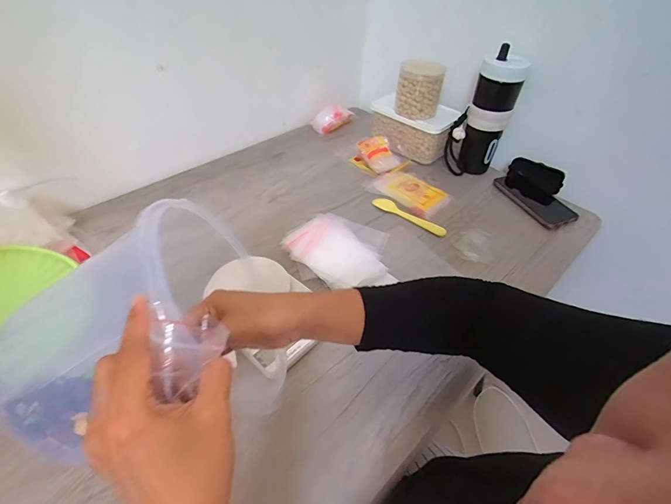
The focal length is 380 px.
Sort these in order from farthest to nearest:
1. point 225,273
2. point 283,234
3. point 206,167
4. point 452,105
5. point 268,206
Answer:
point 452,105 > point 206,167 > point 268,206 > point 283,234 > point 225,273

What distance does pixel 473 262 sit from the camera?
63.5 centimetres

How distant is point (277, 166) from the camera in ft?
2.787

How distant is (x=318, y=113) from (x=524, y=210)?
54.3 centimetres

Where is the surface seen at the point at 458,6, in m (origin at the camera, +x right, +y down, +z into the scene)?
(0.222, -0.444, 0.681)

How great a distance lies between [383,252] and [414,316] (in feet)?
0.721

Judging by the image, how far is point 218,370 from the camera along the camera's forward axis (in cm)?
25.0

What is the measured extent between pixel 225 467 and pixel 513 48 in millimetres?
855

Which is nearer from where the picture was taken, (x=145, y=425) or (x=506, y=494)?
(x=145, y=425)

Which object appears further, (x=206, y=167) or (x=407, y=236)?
(x=206, y=167)

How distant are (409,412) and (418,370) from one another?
59mm

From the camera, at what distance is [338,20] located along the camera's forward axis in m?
1.016

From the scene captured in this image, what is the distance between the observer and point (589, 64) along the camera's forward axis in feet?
2.354

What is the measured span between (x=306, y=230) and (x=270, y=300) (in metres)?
0.297

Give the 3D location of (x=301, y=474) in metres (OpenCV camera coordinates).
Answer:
(-0.036, 0.232, 0.394)

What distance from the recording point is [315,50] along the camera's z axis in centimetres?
114.9

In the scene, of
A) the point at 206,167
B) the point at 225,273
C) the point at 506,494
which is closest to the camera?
the point at 506,494

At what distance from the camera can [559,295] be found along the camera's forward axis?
2.767 feet

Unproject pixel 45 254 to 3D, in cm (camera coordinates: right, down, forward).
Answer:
(-42.9, 0.4, 55.7)

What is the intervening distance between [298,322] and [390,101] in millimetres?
654

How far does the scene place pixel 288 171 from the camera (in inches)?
32.90

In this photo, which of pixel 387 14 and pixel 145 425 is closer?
pixel 145 425

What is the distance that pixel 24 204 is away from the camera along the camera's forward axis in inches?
24.32
